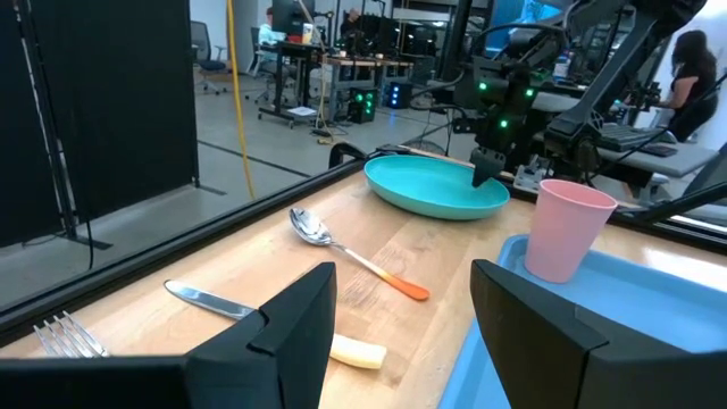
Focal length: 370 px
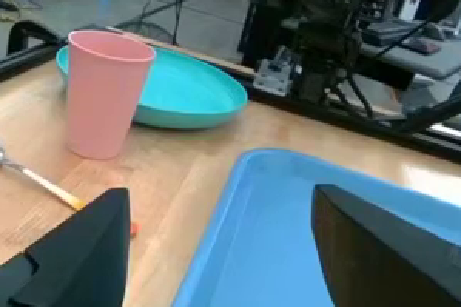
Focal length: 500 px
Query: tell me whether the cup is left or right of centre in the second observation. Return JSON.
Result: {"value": "left"}
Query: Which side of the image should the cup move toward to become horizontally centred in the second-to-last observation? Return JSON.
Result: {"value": "left"}
